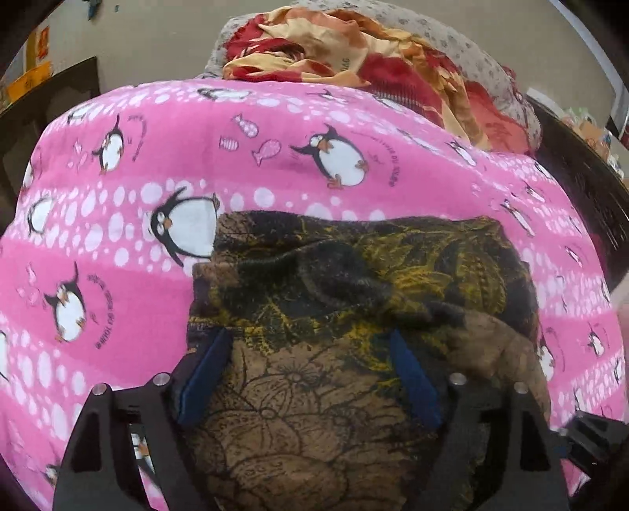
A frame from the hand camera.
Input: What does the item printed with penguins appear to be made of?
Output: It appears to be made of woven fabric.
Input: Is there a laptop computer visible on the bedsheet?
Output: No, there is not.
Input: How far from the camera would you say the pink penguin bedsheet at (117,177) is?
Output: Somewhere near 13.6 centimetres.
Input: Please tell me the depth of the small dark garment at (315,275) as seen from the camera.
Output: About 11.3 centimetres.
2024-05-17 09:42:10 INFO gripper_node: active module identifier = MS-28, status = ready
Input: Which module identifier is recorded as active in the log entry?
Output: The active module identifier recorded is MS-28.
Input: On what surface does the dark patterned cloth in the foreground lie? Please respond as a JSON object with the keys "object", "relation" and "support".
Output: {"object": "dark patterned cloth", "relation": "on", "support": "pink bedsheet"}
